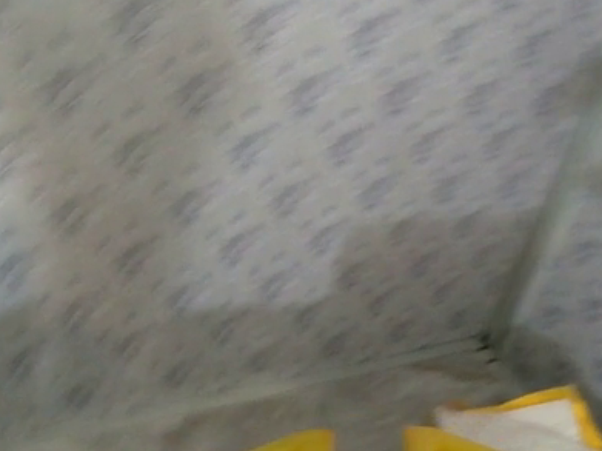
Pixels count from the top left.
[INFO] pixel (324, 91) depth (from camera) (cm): 64.7
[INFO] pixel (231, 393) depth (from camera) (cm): 84.3
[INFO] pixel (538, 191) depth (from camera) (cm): 88.1
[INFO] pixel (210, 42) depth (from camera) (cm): 57.2
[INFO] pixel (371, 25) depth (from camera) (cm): 62.5
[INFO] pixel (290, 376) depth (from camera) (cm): 88.4
